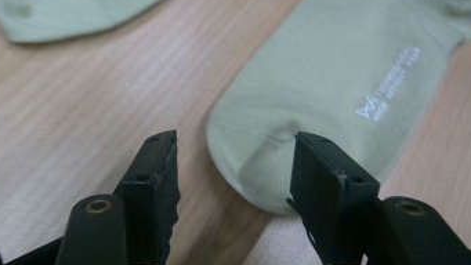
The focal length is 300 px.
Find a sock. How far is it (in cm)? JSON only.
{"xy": [339, 80], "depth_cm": 13.7}
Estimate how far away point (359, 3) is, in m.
0.154
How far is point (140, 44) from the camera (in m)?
0.135
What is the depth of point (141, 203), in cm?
7.2
